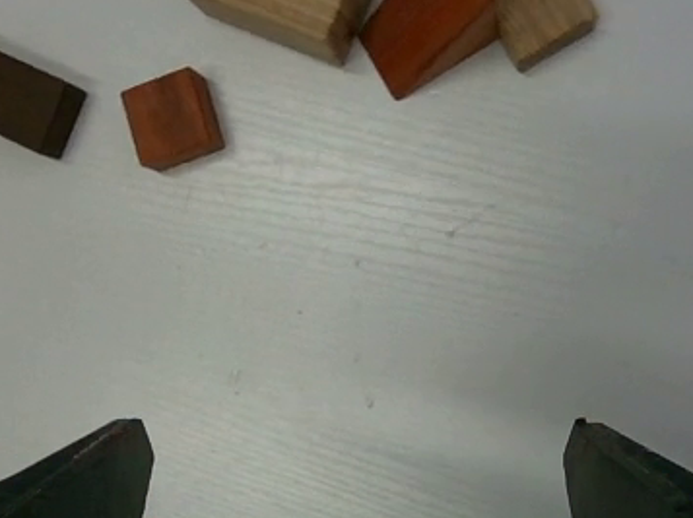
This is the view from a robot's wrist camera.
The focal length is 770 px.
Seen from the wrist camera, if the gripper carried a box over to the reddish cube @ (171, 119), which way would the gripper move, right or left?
Left.

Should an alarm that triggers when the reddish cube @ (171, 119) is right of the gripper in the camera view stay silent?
Yes.

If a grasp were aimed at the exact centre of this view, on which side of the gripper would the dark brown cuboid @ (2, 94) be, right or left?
Left.

